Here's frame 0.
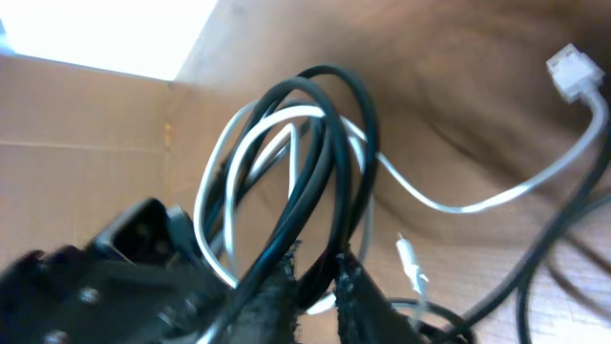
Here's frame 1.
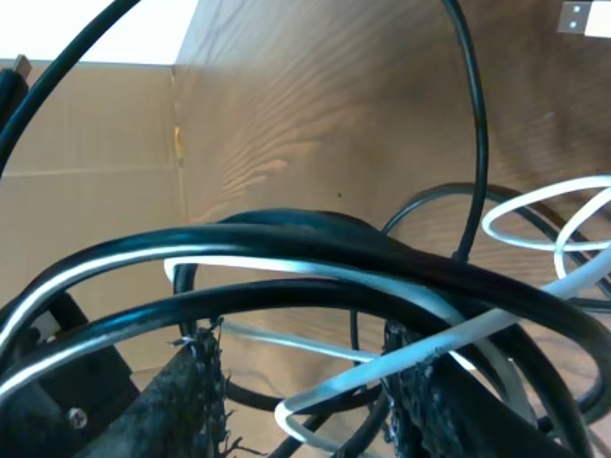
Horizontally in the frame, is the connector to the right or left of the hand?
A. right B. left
A
